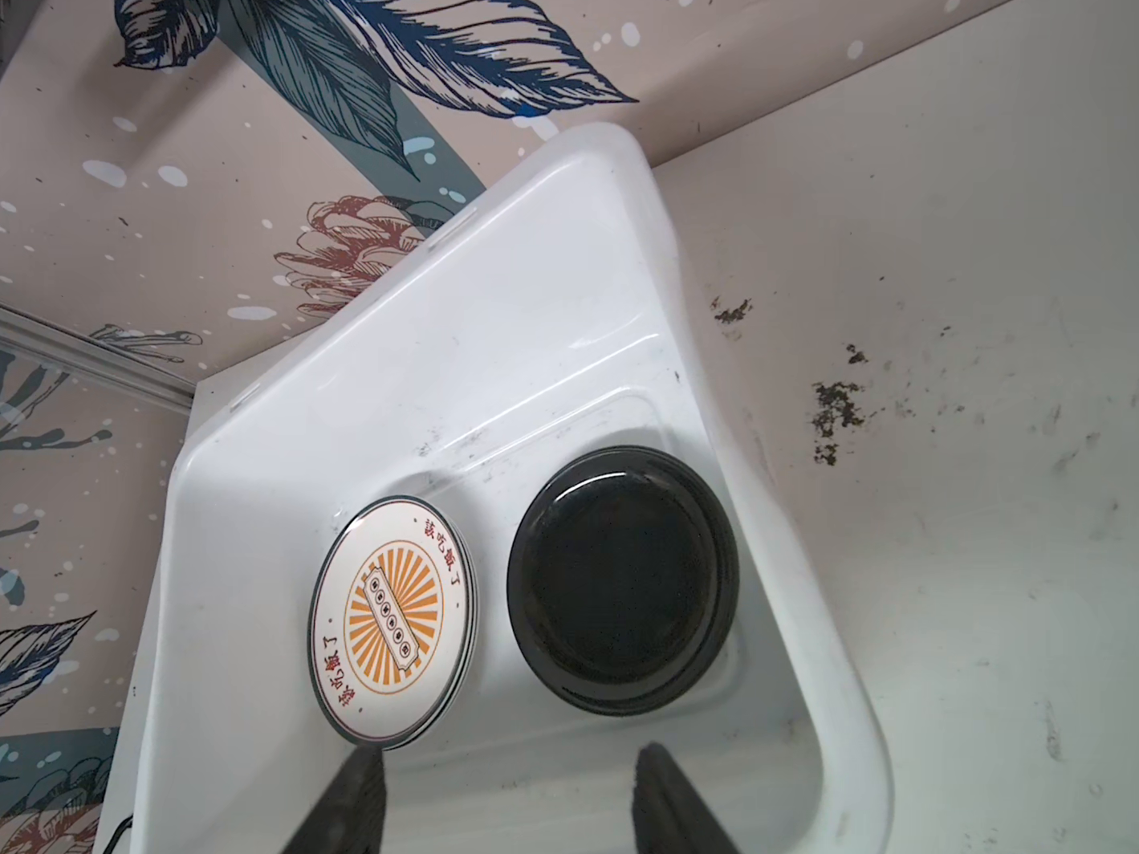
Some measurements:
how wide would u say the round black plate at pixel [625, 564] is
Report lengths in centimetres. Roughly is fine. Close to 15 centimeters.
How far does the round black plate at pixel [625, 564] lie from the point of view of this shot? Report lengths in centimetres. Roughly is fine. About 34 centimeters.
